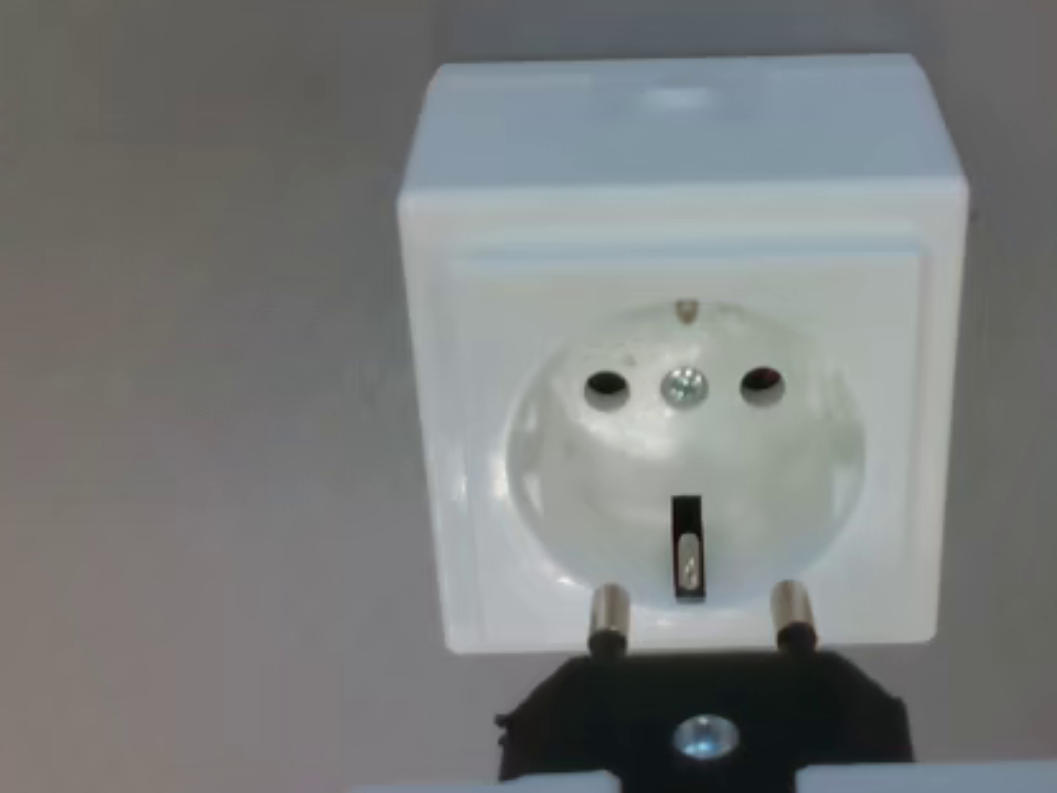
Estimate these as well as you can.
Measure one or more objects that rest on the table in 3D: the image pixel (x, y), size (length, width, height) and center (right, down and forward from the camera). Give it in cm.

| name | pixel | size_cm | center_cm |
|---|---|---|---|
| white power socket | [684, 334] | [5.9, 5.9, 5.3] | [1.9, -0.8, 19.1] |

